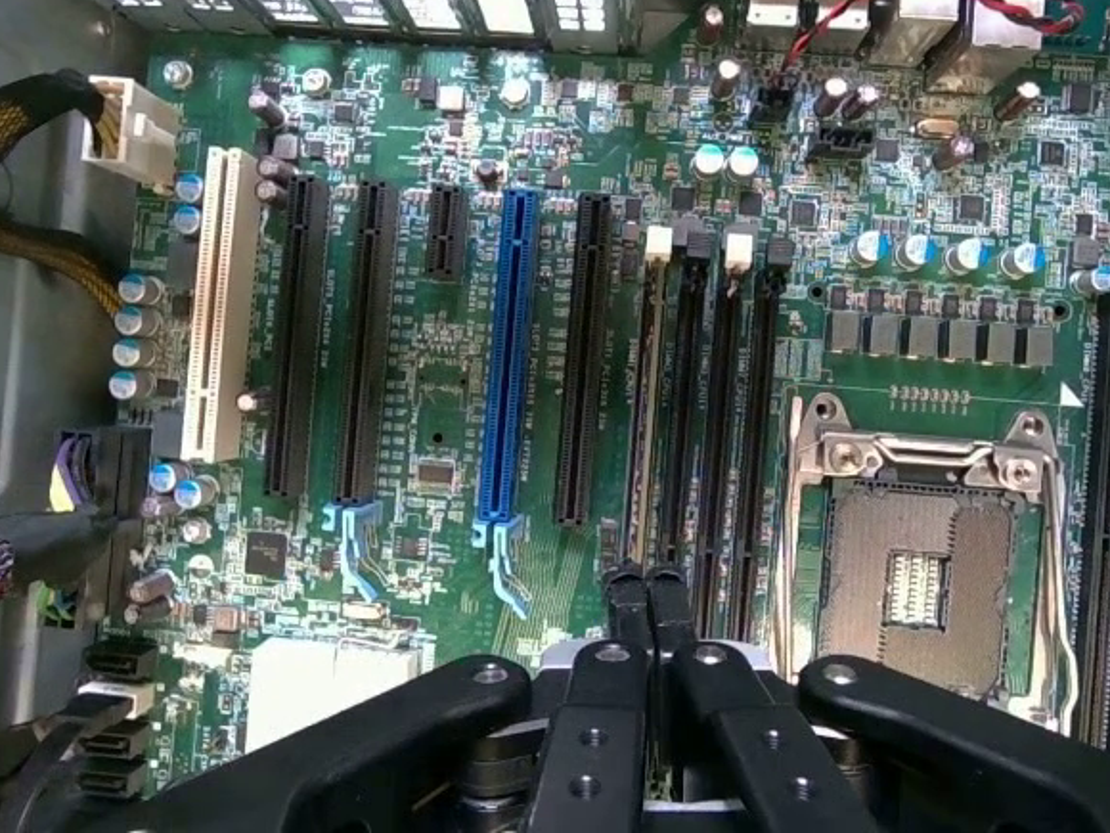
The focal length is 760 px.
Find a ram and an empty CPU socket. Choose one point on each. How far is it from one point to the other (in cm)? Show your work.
Ram: pixel (642, 414), depth ≈ 20.7 cm
Empty CPU socket: pixel (923, 575), depth ≈ 20.3 cm
Gap in the image plane ≈ 8.8 cm
Depth gap = 20.7 − 20.3 = 0.4 cm
Distance = √(gap in the image plane² + depth gap²) = √(8.8² + 0.4²) = 8.8 cm
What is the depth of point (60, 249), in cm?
19.7
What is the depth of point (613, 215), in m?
0.212
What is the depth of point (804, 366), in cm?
20.7
